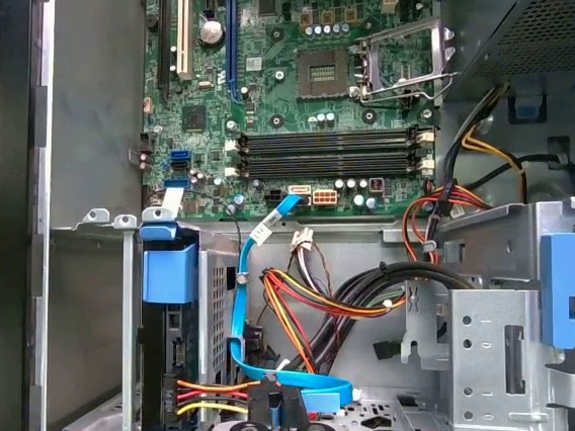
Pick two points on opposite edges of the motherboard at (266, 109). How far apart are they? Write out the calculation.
Real span ≈ 24.1 cm
Edge pixels: (144, 109), (433, 109)
Span in pixels = 433 - 144 = 289 px
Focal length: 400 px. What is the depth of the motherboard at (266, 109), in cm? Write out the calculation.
Distance = focal length * real span / span in pixels = 400 * 24.1 / 289 = 33.4 cm
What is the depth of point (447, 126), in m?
0.318
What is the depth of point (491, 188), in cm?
31.1
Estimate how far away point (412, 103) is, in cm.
31.3
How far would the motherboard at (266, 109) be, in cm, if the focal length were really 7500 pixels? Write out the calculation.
Distance = focal length * real span / span in pixels = 7500 * 24.1 / 289 = 625.4 cm
